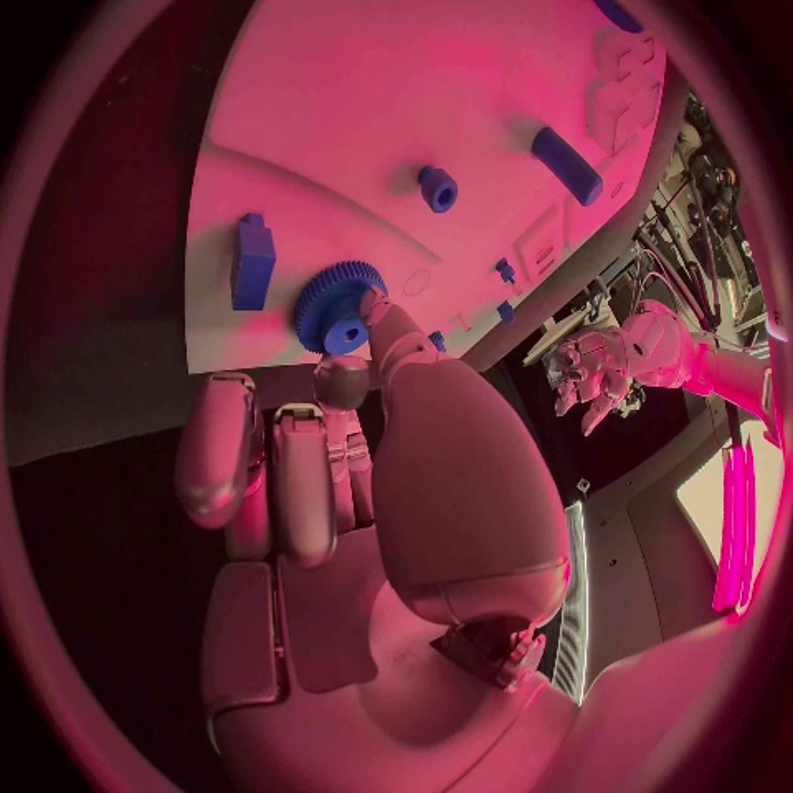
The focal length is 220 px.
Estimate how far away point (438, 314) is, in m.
0.216
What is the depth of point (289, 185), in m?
0.064
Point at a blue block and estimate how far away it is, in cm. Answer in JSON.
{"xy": [253, 260], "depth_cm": 5.7}
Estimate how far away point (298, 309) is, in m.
0.116
